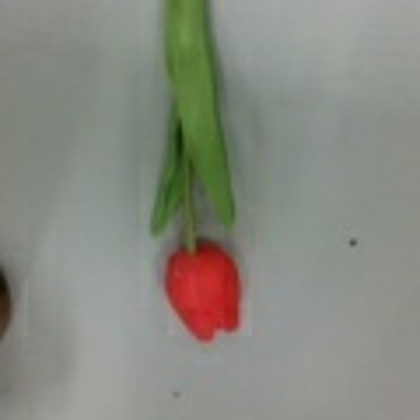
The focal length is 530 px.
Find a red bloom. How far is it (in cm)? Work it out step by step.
Location: (204, 292)
Edge pixels: (174, 302), (240, 280)
Apparent size = √((240 - 174)² + (302 - 280)²) = 70 px
Real size ≈ 3.1 cm
Distance = focal length · real size / apparent size = 530 · 3.1 / 70 = 23.5 cm
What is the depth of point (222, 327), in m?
0.243
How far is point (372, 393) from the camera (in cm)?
27.5
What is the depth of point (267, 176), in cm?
23.7
